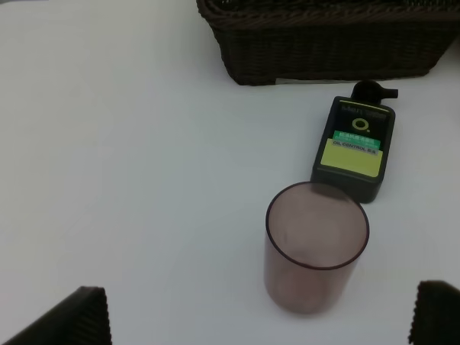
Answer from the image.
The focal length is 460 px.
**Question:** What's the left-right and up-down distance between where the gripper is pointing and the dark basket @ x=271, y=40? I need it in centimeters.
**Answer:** 2.3 centimetres to the right, then 2.7 centimetres up

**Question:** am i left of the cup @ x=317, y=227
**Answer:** Yes

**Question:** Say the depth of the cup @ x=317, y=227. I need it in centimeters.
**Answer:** Approximately 36.1 centimetres

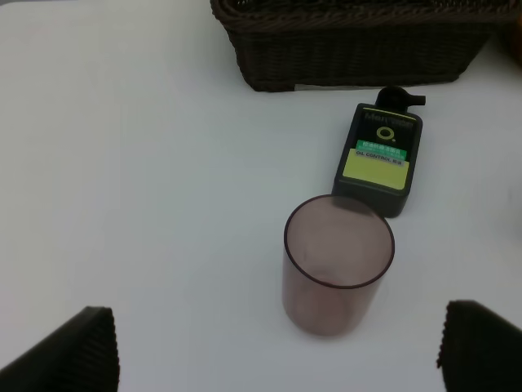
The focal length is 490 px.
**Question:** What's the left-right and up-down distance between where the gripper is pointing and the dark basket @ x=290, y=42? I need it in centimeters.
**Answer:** 2.3 centimetres to the right, then 2.7 centimetres up

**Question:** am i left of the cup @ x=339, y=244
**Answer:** Yes

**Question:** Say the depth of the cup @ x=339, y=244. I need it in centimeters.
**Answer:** Approximately 36.2 centimetres

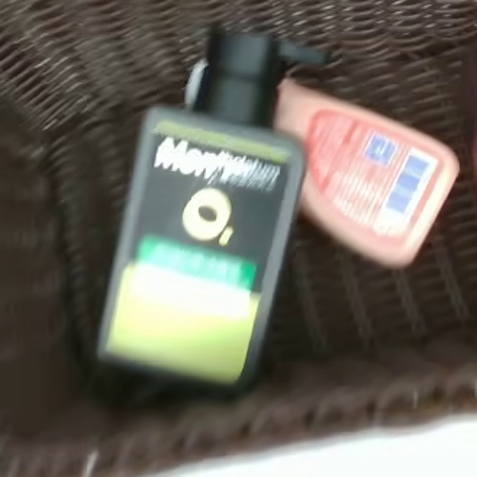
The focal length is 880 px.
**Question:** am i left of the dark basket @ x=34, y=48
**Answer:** No

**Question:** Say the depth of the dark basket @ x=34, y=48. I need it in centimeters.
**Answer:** Approximately 35.9 centimetres

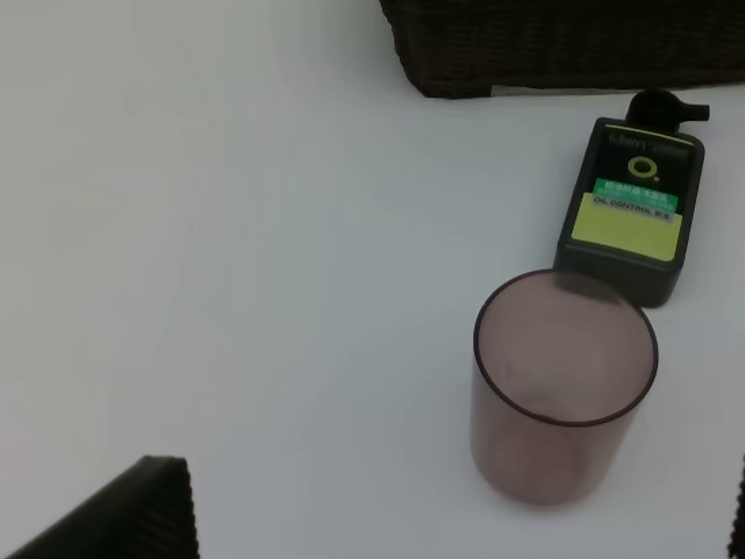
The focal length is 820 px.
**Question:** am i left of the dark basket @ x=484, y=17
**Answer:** Yes

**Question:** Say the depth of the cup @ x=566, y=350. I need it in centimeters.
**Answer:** Approximately 36.1 centimetres

